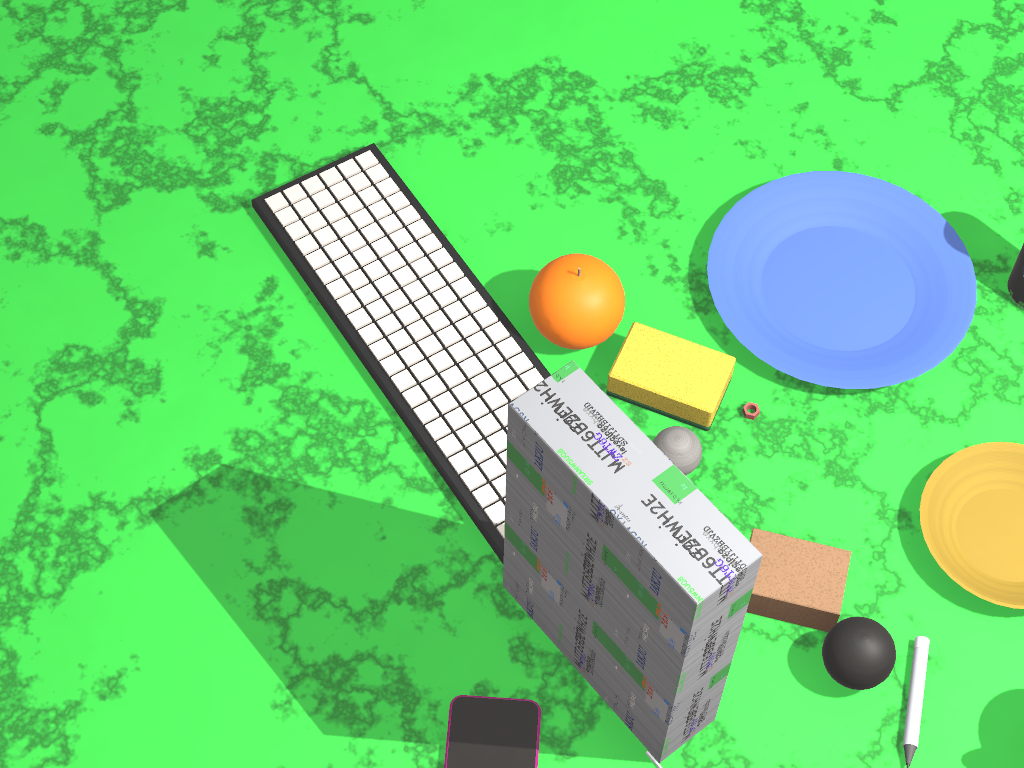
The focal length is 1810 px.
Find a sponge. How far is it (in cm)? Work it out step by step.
Pixel: (670, 376)
Endpoints: (617, 356), (723, 395)
Size in pixels = √((723 - 617)² + (395 - 356)²) = 113 px
Real size ≈ 9.6 cm
Distance = focal length × real size / size in pixels = 1810 × 9.6 / 113 = 153.8 cm
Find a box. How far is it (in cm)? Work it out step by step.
Pixel: (798, 580)
Endpoints: (784, 621), (803, 540)
Size in pixels = √((803 - 784)² + (621 - 540)²) = 83 px
Real size ≈ 6.6 cm
Distance = focal length × real size / size in pixels = 1810 × 6.6 / 83 = 143.9 cm
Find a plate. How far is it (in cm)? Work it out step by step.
Pixel: (842, 279)
Endpoints: (708, 280), (975, 280)
Size in pixels = 975 - 708 = 267 px
Real size ≈ 23.9 cm
Distance = focal length × real size / size in pixels = 1810 × 23.9 / 267 = 162.0 cm
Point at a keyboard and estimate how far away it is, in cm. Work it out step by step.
Pixel: (411, 319)
Endpoints: (376, 382), (493, 300)
Size in pixels = √((493 - 376)² + (382 - 300)²) = 143 px
Real size ≈ 13.2 cm
Distance = focal length × real size / size in pixels = 1810 × 13.2 / 143 = 167.1 cm
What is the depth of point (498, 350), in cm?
157.8
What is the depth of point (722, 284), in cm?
161.6
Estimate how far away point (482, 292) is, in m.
1.611
